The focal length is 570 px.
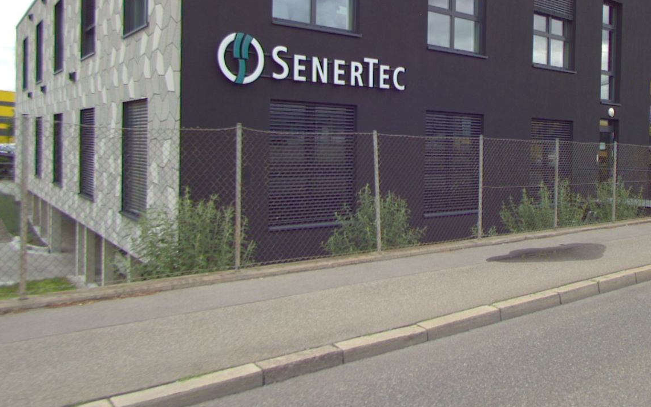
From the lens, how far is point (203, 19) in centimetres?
1002

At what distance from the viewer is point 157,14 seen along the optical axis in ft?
36.0

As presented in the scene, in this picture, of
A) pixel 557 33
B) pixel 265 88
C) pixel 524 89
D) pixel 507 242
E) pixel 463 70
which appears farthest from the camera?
pixel 557 33

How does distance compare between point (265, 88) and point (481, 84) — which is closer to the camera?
point (265, 88)

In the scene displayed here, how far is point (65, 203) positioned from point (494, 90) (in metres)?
14.3

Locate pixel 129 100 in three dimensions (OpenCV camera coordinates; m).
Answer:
(-4.42, -2.27, 13.33)

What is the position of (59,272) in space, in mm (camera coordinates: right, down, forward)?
(-8880, 2181, 20605)

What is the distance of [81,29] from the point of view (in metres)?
17.3

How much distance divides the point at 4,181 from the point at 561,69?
30.5 m

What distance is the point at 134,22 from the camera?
13.2 m

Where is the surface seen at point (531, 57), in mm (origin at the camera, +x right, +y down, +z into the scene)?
(5667, -3862, 14830)

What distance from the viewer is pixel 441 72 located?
1309cm

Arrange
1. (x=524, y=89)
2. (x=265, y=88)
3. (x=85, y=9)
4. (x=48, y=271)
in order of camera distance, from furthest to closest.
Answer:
(x=48, y=271), (x=85, y=9), (x=524, y=89), (x=265, y=88)

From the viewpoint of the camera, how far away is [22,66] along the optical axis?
1179 inches

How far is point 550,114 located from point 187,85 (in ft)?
34.0

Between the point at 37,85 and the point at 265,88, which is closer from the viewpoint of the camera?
the point at 265,88

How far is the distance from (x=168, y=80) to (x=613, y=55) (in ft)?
47.5

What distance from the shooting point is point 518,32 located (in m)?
14.5

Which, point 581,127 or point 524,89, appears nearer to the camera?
point 524,89

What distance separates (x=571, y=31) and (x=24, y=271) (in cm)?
1946

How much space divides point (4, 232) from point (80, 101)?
12.7m

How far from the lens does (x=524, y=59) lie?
14.7 metres

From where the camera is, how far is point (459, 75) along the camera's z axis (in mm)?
13474
